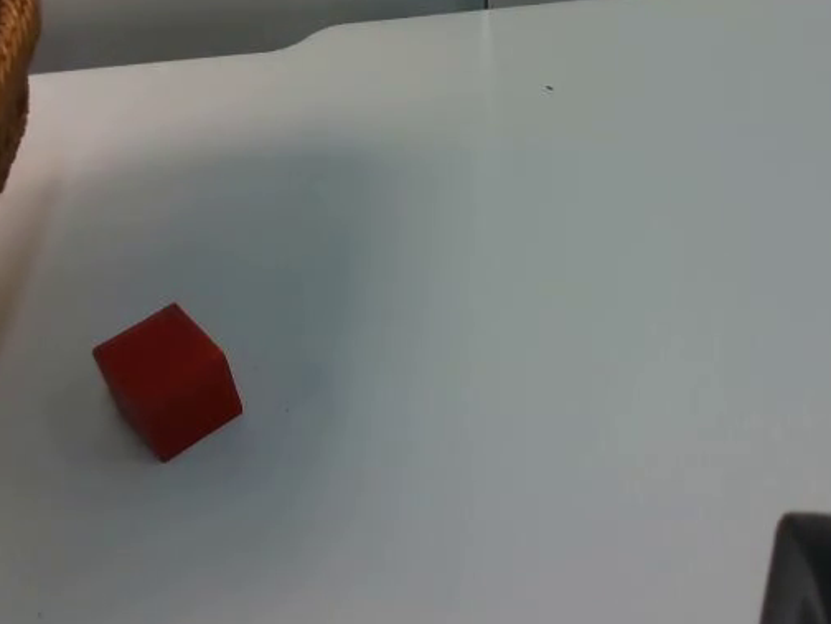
<question>Does the cube at [169, 377] need moving right or left to be centred horizontally in the frame?</question>
<answer>Right</answer>
<question>Is the cube at [169, 377] under 1 in wide? (yes/no)</question>
<answer>No</answer>
